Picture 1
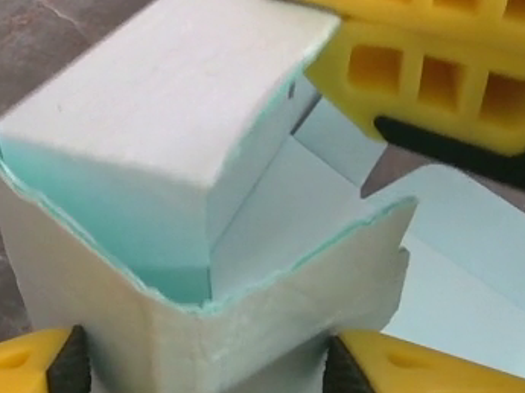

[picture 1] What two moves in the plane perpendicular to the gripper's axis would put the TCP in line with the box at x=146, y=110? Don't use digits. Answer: left one centimetre, up four centimetres
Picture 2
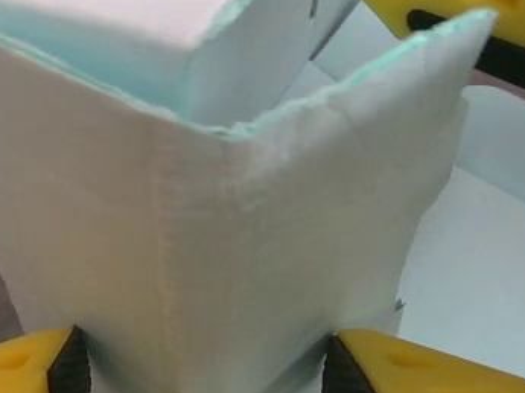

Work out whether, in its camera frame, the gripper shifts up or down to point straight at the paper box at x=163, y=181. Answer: up
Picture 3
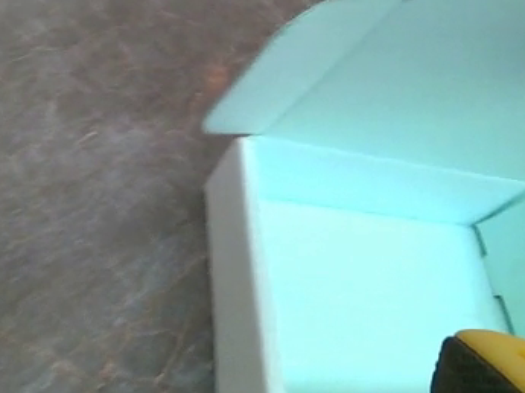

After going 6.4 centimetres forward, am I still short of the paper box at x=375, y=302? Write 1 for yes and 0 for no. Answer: 1
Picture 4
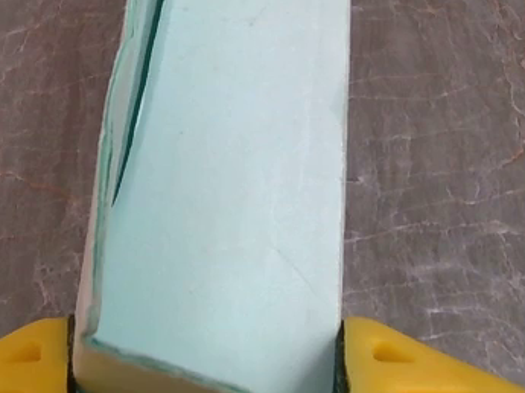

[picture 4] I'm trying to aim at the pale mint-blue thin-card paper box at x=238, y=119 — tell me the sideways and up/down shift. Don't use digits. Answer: right one centimetre, up three centimetres
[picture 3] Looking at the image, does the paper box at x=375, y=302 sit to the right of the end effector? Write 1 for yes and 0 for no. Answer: 1
